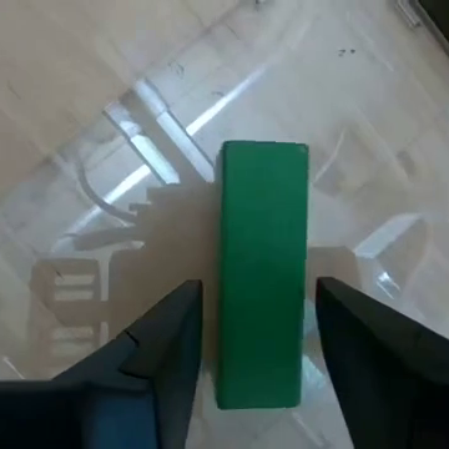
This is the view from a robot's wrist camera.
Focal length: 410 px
<question>distance left right from fingers to the long green block at (262, 251)? Use centimetres. Tell me briefly.</question>
<answer>0.1 centimeters right.</answer>
<question>How far forward along the tool axis does the long green block at (262, 251) sit relative to the gripper's fingertips? Use centimetres. Tell me briefly.</question>
<answer>0.6 centimeters ahead.</answer>
